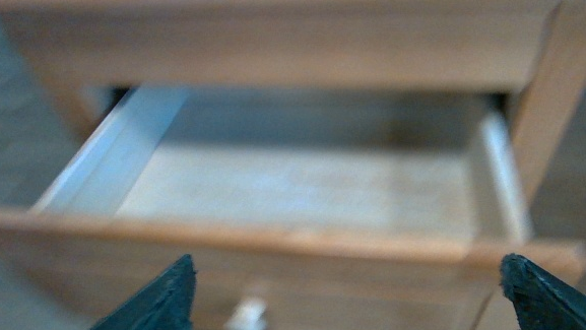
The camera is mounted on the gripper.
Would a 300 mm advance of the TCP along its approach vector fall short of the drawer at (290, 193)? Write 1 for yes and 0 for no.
0
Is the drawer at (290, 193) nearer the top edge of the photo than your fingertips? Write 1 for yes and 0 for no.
1.
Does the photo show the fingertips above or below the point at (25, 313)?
In the photo, the fingertips are above the point at (25, 313).
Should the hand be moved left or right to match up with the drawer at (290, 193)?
Left, I think.
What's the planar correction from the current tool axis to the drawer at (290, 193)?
Move the gripper 29 mm left and 143 mm down.
